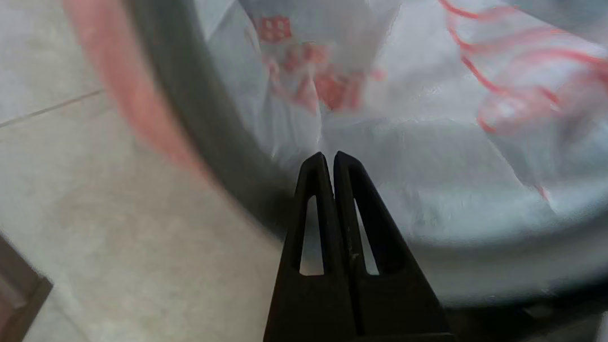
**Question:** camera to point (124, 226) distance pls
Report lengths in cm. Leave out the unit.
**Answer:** 41.2

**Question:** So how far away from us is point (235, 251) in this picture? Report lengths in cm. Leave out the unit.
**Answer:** 46.3

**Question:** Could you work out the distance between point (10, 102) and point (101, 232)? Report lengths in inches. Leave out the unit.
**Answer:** 6.2

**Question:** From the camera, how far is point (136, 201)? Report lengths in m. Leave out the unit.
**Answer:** 0.404

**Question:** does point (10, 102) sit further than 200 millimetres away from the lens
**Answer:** yes

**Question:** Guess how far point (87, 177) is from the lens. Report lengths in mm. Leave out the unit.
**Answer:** 379

